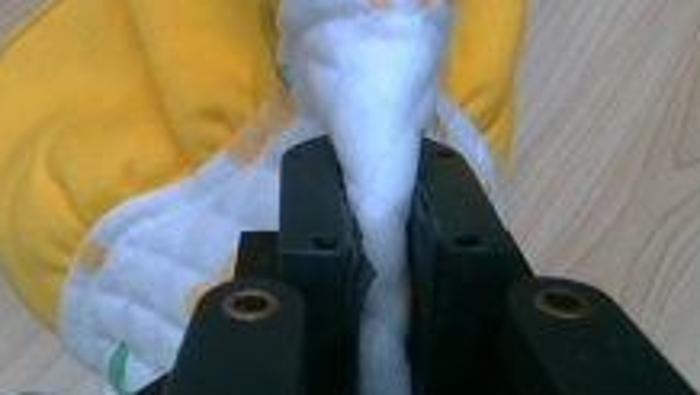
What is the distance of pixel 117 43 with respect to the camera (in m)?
0.166

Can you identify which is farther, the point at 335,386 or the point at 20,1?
the point at 20,1

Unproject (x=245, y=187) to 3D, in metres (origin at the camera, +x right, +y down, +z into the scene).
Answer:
(-0.018, -0.002, 0.119)

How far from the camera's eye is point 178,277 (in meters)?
0.129

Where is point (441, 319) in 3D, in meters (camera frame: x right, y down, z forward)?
(0.010, 0.014, 0.080)

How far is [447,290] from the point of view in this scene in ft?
0.258

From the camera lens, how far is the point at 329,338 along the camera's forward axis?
0.264 ft

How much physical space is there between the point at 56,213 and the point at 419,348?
0.105 metres

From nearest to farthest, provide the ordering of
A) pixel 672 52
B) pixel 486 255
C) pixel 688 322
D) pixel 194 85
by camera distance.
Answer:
pixel 486 255 < pixel 194 85 < pixel 688 322 < pixel 672 52

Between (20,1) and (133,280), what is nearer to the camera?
(133,280)

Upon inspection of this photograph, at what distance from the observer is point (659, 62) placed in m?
0.260

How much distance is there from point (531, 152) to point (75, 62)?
0.155 meters

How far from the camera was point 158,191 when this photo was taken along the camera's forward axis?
0.474 ft

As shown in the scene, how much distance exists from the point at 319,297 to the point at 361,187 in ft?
0.056

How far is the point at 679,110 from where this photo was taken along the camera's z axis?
256mm

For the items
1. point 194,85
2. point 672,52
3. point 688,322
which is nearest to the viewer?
point 194,85

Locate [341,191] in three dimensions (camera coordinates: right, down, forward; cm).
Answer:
(-0.1, -0.1, 8.9)

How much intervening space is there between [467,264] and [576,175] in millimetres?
182

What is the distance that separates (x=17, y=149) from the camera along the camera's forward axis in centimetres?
16.9

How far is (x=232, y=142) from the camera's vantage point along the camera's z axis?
0.421 feet

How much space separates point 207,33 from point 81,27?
5.0cm

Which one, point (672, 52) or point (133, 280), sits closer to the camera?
point (133, 280)
